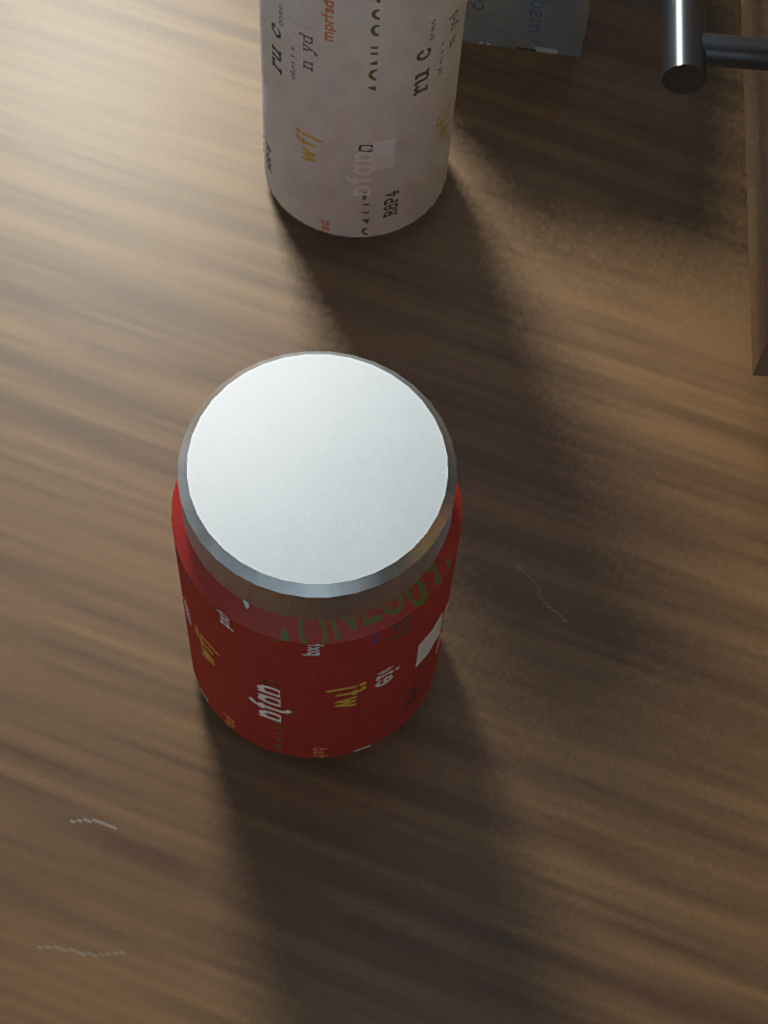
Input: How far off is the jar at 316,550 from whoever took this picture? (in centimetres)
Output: Around 35.6cm.
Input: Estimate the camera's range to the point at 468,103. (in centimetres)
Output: Around 53.3cm.
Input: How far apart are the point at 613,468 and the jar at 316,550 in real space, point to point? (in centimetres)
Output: Around 14.5cm.
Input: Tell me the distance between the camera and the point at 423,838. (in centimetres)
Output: Around 43.1cm.
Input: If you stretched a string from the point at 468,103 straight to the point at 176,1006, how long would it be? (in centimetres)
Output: Around 27.6cm.
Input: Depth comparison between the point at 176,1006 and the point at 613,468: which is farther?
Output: The point at 613,468.
